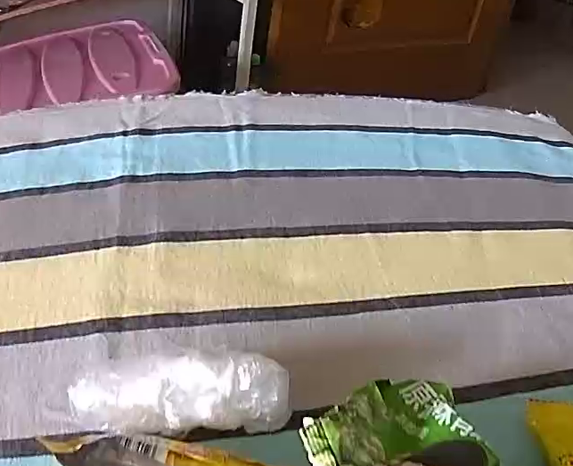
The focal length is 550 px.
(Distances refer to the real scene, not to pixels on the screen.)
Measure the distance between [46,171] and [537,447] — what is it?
0.962ft

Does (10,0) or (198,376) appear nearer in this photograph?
(198,376)

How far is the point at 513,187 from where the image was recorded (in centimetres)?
32.5

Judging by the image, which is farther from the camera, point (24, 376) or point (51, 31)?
point (51, 31)

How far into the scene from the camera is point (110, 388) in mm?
172

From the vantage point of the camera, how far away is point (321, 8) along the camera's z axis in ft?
3.90

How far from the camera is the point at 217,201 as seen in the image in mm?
286

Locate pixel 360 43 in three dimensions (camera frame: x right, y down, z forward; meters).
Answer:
(0.163, -0.479, 1.311)

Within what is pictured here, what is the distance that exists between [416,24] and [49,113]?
3.987 ft

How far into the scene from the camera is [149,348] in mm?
211

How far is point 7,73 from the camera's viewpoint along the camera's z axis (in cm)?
85.7

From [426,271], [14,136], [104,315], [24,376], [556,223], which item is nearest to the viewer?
[24,376]

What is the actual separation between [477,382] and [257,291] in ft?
0.33

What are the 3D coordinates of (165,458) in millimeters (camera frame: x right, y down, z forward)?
(-37, 62, 146)

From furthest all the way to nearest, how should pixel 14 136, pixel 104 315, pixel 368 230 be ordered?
pixel 14 136 → pixel 368 230 → pixel 104 315

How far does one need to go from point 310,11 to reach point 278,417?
3.804 feet

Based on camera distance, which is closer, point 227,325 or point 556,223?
point 227,325

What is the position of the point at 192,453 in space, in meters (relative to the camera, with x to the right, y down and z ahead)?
(-0.029, 0.062, 0.150)

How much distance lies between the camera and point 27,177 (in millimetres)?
297

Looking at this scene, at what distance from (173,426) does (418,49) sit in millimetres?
1424

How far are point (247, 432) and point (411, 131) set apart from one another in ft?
0.81

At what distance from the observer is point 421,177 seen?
321mm

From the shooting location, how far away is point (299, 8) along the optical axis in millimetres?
1165
